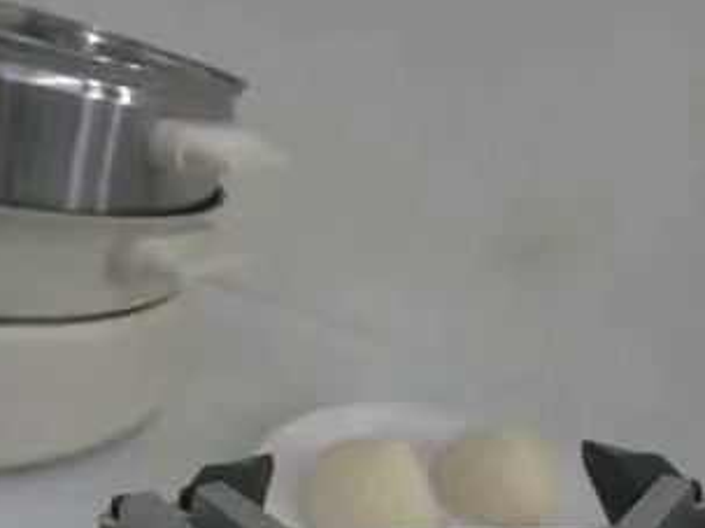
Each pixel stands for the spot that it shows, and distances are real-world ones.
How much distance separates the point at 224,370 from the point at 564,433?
330 millimetres

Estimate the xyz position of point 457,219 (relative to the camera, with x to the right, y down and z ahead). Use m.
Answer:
(0.098, -0.041, 0.712)

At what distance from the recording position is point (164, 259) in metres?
0.407

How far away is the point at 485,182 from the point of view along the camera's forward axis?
70.2cm

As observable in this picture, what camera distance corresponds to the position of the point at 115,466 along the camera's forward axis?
442 millimetres

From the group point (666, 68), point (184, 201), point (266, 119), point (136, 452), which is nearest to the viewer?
point (184, 201)

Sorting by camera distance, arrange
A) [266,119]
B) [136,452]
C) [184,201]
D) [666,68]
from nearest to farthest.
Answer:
[184,201] → [136,452] → [666,68] → [266,119]

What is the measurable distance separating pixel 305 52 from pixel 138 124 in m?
0.371

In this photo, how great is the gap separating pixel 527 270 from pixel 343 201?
18.4cm

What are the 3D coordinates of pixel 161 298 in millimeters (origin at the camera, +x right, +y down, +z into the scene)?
(-105, 20, 433)

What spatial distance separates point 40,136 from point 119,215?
54mm

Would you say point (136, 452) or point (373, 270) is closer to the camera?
point (136, 452)

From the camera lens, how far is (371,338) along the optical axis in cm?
74.2

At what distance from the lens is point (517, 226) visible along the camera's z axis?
2.302 ft

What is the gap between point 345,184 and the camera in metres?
0.727

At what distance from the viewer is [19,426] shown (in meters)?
0.387

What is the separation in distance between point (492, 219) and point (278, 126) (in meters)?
0.218

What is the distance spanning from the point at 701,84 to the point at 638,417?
1.005 feet

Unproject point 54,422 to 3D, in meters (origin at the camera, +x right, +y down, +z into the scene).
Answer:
(-0.152, 0.081, 0.399)

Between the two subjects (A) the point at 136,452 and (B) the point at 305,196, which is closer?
(A) the point at 136,452

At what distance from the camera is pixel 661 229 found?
67.7cm

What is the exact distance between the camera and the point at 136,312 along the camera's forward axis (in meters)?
0.421

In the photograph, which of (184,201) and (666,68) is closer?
(184,201)
